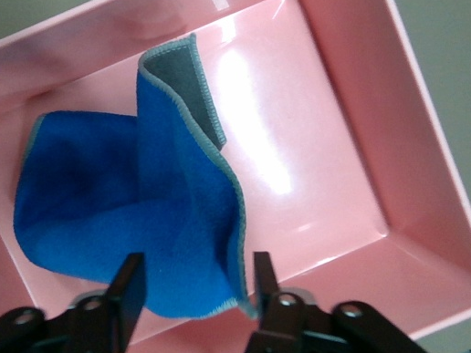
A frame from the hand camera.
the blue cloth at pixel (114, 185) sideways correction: 7.0 centimeters left.
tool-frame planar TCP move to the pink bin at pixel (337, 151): 10.7 centimeters right; 3.4 centimeters up.
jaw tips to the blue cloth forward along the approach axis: 10.6 centimeters.
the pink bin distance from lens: 29.2 centimeters.
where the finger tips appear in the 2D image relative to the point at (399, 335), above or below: Above.
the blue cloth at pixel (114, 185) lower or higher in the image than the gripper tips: Higher.
